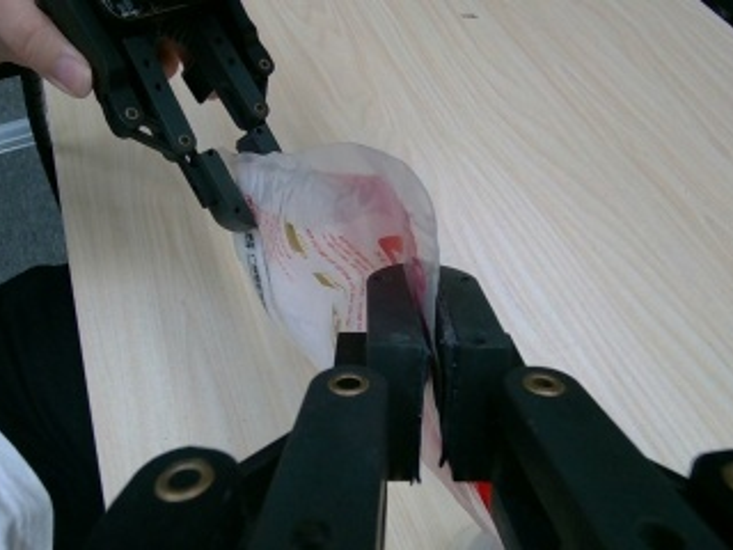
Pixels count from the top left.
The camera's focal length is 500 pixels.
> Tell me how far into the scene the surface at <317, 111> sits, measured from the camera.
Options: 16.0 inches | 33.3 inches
16.0 inches
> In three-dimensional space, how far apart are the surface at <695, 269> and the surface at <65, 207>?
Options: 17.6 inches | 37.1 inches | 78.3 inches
17.6 inches
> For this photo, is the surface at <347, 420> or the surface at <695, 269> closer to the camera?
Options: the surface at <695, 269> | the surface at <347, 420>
the surface at <347, 420>
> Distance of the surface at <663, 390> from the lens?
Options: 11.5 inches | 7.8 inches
11.5 inches
